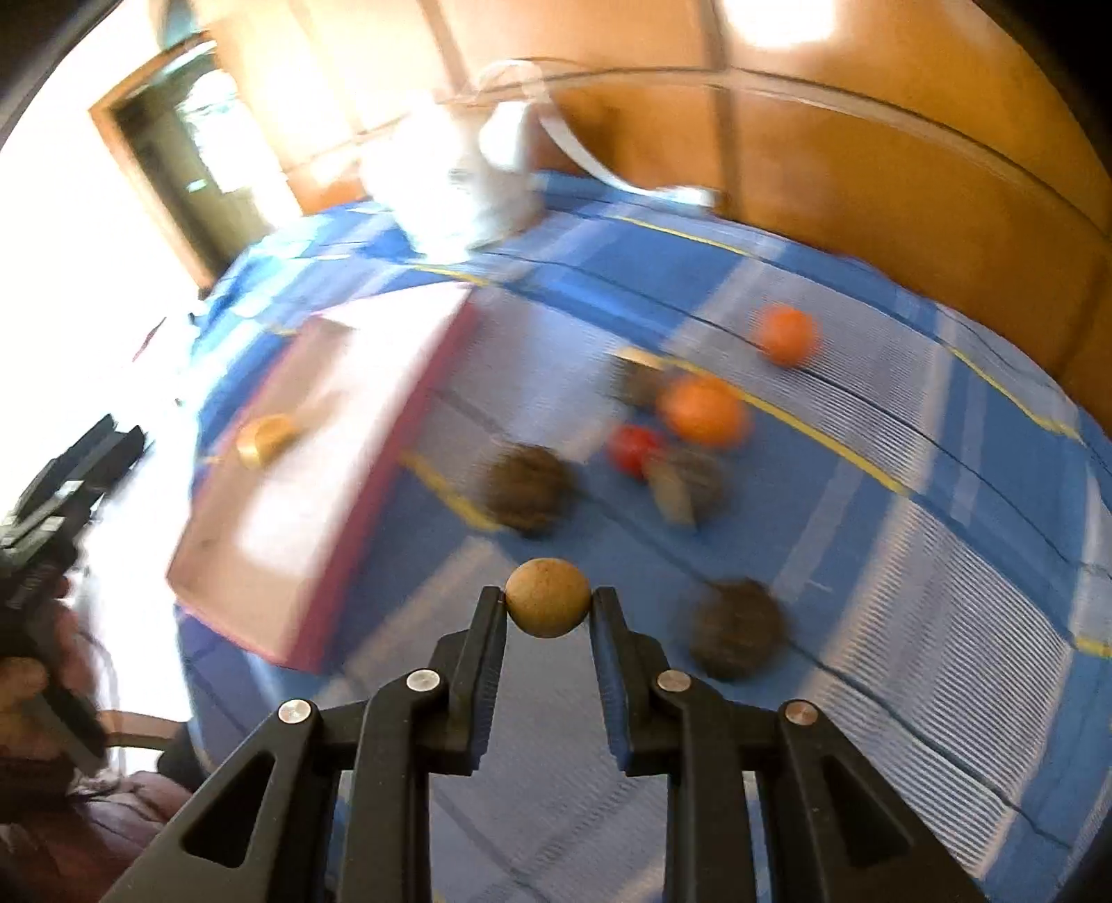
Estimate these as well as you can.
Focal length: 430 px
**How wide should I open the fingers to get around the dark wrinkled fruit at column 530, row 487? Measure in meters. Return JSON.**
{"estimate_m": 0.042}

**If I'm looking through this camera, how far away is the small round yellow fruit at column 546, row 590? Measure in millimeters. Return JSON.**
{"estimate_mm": 109}

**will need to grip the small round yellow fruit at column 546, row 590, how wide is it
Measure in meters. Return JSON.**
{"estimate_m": 0.023}

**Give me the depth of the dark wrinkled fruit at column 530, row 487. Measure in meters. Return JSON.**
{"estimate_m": 0.199}

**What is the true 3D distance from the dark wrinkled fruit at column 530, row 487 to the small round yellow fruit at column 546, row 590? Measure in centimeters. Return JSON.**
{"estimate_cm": 9.4}

